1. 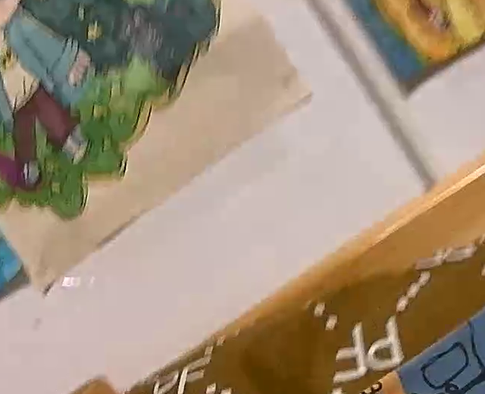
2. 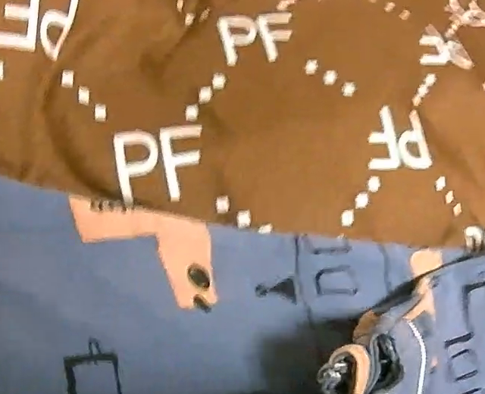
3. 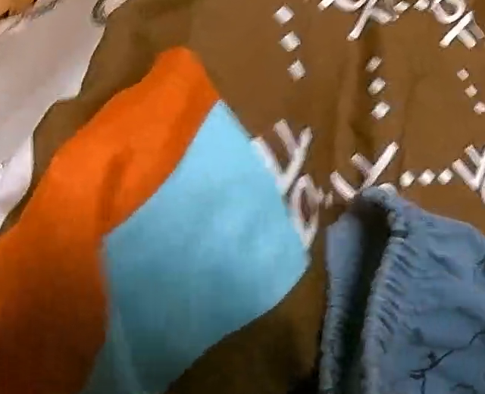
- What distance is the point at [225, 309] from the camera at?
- The camera is 12.9 centimeters from the point at [225, 309].
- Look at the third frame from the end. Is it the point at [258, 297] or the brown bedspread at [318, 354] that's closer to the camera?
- the brown bedspread at [318, 354]
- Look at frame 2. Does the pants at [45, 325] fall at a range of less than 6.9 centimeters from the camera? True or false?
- False
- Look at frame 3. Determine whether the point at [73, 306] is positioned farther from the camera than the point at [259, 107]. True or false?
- False
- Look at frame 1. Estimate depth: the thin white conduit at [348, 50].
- That's 39.0 centimeters.
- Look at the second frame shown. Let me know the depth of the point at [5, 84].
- The point at [5, 84] sits about 17.8 centimeters away.
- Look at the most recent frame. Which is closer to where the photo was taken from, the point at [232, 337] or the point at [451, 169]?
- The closer one is the point at [232, 337].
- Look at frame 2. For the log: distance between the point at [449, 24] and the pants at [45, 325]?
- Close to 25.9 centimeters.
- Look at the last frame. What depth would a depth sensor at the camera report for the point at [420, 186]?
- 20.2 centimeters.
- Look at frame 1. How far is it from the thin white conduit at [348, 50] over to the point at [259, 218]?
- The distance is about 13.7 centimeters.
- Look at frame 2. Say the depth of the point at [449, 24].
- The camera is 29.3 centimeters from the point at [449, 24].
